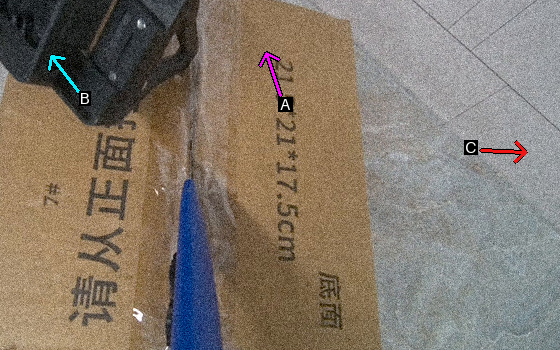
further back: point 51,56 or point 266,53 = Point 266,53.
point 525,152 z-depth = 546 millimeters.
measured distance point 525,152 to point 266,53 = 463 millimeters.
